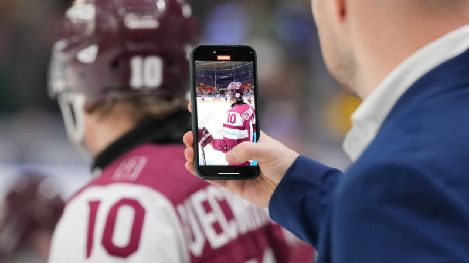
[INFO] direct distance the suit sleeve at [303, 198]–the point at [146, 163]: 46 centimeters
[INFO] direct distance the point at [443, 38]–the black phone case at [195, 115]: 35 centimeters
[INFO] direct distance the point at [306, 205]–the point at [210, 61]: 22 centimeters
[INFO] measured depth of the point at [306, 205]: 100 centimeters
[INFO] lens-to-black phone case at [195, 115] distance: 104 centimeters
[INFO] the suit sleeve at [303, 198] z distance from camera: 99 centimeters
